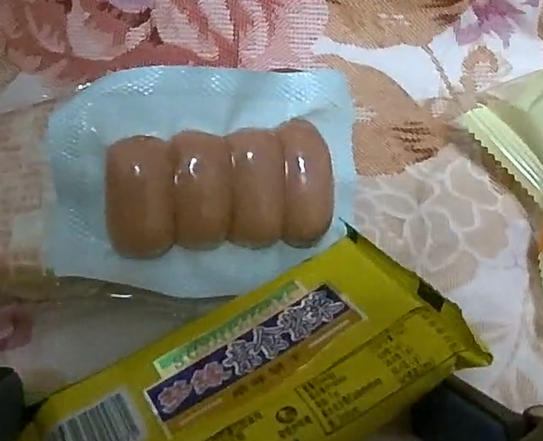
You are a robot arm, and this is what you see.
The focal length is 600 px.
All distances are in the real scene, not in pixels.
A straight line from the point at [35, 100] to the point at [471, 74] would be 17.3 centimeters long.
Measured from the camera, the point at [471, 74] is 22.2 centimeters away.
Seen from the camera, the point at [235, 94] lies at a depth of 16.7 centimeters.
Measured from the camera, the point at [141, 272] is 15.3 centimeters away.
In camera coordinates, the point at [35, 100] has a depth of 22.6 centimeters.
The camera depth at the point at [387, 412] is 12.1 centimeters.
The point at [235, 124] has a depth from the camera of 16.4 centimeters.
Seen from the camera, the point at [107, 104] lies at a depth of 15.7 centimeters.
